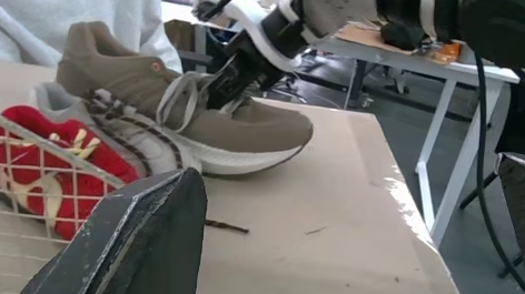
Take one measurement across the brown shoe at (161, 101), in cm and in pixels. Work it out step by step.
Real size ≈ 21.8 cm
Opposite edges: (64, 56), (288, 159)
Apparent size = √((288 - 64)² + (159 - 56)²) = 247 px
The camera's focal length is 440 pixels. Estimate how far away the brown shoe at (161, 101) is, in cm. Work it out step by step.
Distance = focal length × real size / apparent size = 440 × 21.8 / 247 = 38.8 cm
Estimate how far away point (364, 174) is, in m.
0.465
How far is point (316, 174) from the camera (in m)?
0.444
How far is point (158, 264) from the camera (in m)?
0.070
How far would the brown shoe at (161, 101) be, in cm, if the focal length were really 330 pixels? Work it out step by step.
Distance = focal length × real size / apparent size = 330 × 21.8 / 247 = 29.1 cm
